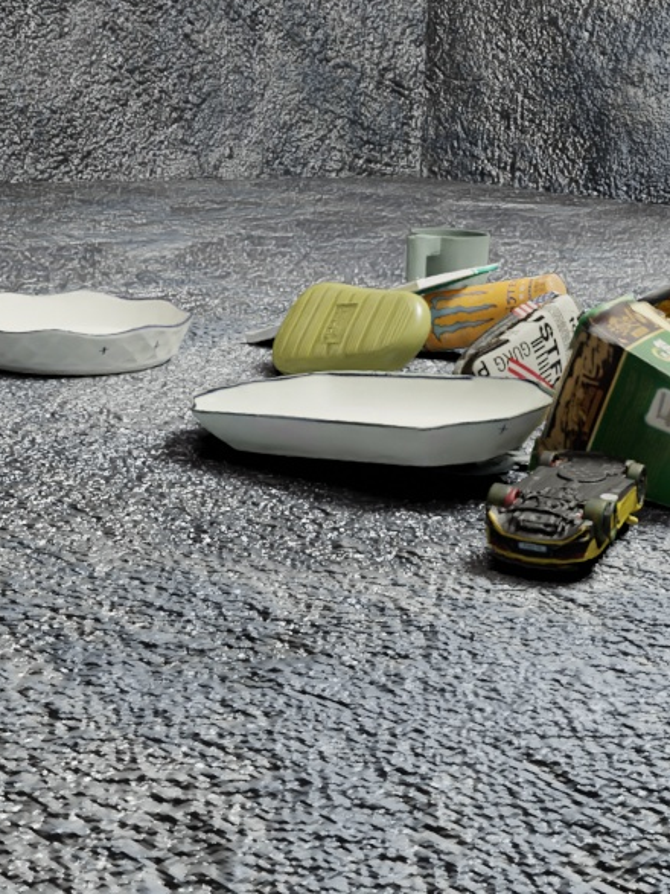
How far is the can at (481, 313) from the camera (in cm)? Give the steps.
Endpoints: (430, 314), (567, 292)
True span ≈ 13.2 cm
Apparent span = √((567 - 430)² + (314 - 292)²) = 139 px
Focal length ≈ 1400 px
Distance from the camera = focal length · true span / apparent span = 1400 · 13.2 / 139 = 132.9 cm
